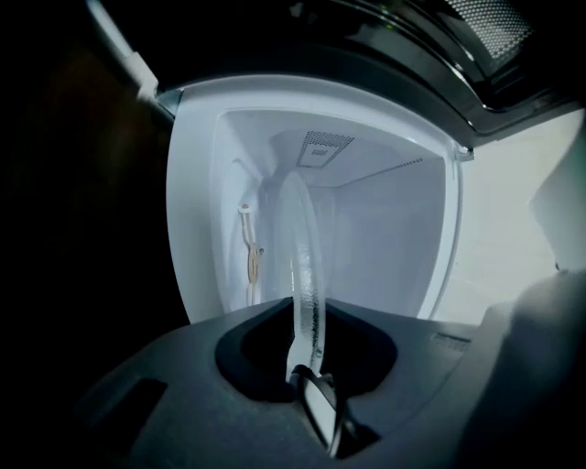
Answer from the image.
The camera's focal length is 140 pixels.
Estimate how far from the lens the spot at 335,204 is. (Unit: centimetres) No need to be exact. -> 31 centimetres
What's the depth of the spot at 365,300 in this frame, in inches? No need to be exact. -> 8 inches
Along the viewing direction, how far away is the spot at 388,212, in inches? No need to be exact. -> 6 inches
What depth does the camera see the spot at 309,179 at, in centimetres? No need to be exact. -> 27 centimetres
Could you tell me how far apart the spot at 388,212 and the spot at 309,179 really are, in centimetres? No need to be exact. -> 17 centimetres
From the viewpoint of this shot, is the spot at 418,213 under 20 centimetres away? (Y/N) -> Y
